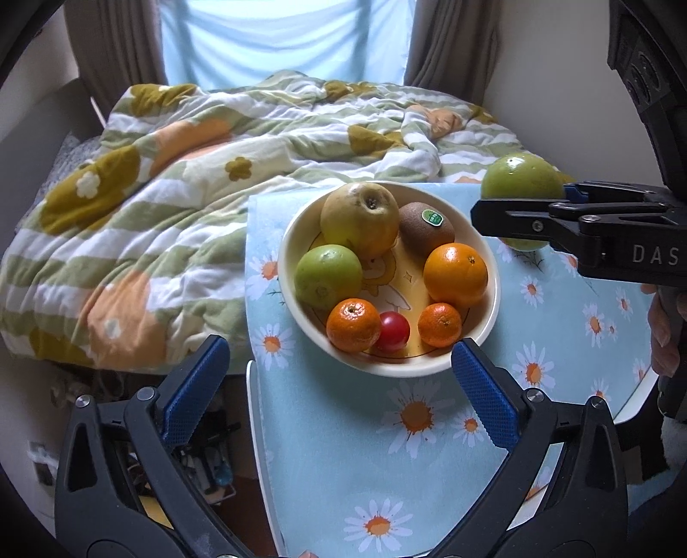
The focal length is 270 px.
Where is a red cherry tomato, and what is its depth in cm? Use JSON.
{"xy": [393, 331], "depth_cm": 18.6}
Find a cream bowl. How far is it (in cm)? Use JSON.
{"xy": [427, 363], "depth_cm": 17.5}
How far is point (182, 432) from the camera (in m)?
0.06
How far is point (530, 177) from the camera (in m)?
0.10
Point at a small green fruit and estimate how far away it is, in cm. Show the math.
Pixel: (329, 277)
Opposite edges: (295, 295), (357, 259)
Span in pixels = √((357 − 295)² + (295 − 259)²) = 72 px
Actual span ≈ 5.4 cm
Distance = focal length × actual span ÷ span in pixels = 270 × 5.4 ÷ 72 = 20.2 cm
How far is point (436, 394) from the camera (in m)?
0.19
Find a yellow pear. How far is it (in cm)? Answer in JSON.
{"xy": [361, 219], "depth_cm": 20.8}
